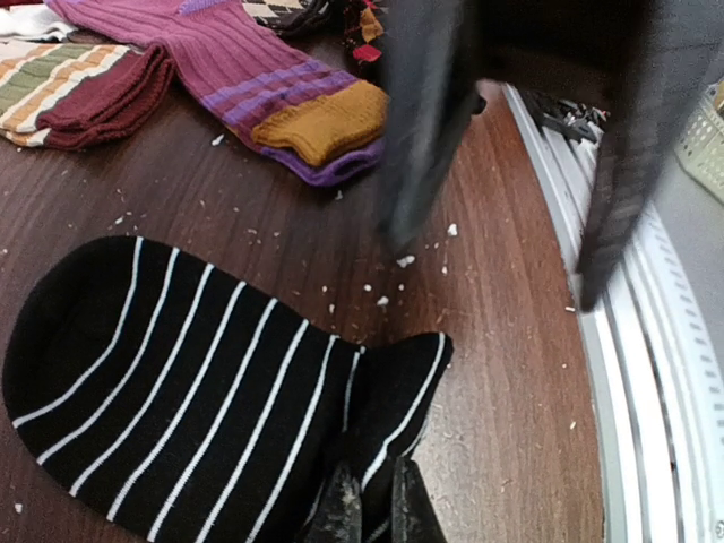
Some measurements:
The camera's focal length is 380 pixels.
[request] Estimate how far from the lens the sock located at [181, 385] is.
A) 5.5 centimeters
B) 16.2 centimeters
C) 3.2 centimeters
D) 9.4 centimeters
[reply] D
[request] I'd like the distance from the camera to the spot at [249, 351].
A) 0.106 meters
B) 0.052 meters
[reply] A
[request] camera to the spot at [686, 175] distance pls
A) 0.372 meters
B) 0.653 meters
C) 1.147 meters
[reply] A
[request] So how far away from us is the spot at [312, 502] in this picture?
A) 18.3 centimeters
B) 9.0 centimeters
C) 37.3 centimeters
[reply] B
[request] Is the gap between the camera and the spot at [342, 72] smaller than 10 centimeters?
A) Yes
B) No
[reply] B
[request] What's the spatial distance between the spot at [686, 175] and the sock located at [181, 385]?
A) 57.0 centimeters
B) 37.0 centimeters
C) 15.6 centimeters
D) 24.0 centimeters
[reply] A
